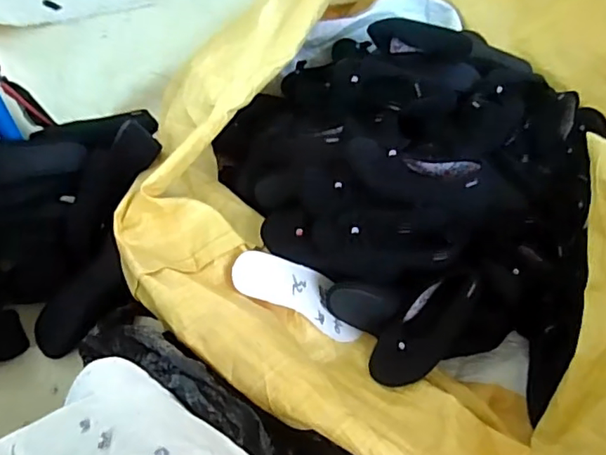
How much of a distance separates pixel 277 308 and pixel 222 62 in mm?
512

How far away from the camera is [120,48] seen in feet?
5.140

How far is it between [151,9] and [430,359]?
1.334 m

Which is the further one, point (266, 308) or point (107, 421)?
point (266, 308)

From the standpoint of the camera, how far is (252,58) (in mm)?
1118

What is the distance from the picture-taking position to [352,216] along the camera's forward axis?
93.4cm

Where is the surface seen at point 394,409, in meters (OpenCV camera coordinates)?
(0.147, 0.290, 0.881)

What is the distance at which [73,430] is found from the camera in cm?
53.7

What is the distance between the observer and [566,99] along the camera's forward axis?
129.4 centimetres

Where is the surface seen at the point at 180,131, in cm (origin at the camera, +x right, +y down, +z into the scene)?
(-22.0, -17.2, 100.1)

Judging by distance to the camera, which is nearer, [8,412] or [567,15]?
[8,412]

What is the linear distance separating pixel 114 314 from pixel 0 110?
49.8 cm

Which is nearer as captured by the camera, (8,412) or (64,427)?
(64,427)

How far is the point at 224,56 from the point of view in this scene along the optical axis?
1.126 m

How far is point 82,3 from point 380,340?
136.5 cm

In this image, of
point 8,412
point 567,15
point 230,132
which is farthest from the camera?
point 567,15

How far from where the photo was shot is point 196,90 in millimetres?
1043

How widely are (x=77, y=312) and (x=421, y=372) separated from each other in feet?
2.060

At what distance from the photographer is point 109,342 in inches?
28.20

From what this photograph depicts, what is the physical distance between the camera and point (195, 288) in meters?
0.832

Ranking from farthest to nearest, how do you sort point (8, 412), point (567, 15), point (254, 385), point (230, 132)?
point (567, 15)
point (230, 132)
point (8, 412)
point (254, 385)

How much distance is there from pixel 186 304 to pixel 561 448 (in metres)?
0.639

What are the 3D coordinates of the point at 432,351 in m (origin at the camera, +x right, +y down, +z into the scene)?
(0.222, 0.213, 0.945)
